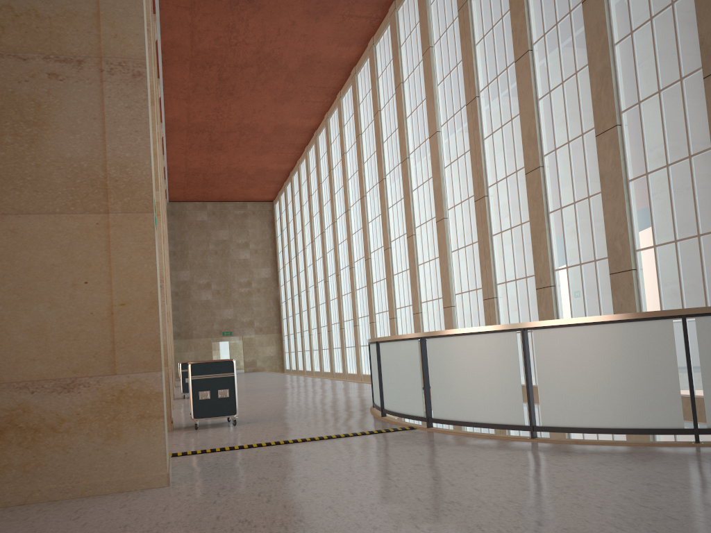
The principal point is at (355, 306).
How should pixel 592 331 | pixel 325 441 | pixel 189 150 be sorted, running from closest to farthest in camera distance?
1. pixel 592 331
2. pixel 325 441
3. pixel 189 150

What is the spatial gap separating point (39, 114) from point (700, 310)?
28.9 ft

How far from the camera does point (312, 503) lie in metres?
6.34

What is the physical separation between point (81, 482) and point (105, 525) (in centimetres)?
170

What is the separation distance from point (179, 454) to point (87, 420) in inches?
112

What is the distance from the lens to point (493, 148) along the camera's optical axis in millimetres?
20629

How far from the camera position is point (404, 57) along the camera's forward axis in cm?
2773

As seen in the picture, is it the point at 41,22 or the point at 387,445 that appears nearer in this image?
the point at 41,22

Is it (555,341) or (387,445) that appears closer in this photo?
(555,341)

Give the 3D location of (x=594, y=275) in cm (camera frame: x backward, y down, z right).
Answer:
(-1600, -82, 623)

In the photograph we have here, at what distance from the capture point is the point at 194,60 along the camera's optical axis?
106ft

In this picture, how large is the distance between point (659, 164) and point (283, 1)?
66.0 ft

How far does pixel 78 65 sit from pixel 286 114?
3403cm

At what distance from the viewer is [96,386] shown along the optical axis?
7654 millimetres

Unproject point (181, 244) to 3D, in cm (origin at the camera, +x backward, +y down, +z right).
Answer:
(-6063, -613, -1716)

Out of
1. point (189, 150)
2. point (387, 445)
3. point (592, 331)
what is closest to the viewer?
point (592, 331)

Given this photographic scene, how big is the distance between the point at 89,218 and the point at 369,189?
87.2ft

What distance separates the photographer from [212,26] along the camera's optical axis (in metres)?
29.3

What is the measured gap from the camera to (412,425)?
1178 centimetres

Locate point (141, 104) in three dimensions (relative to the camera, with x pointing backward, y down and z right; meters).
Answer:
(-8.10, -2.67, -2.82)

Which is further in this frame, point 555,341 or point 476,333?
point 476,333

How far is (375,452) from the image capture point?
9.18 metres

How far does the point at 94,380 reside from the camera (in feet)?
25.1
